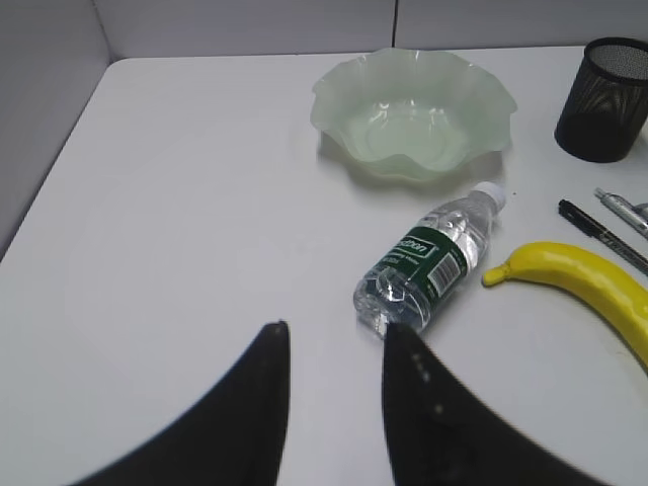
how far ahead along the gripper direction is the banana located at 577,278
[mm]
259 mm
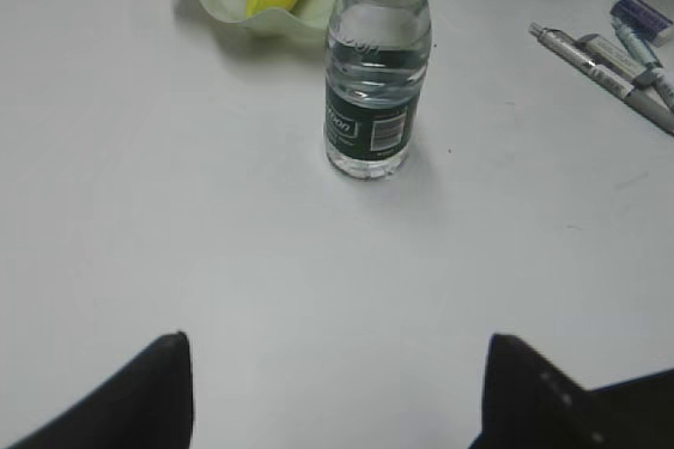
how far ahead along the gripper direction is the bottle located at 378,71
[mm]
218 mm
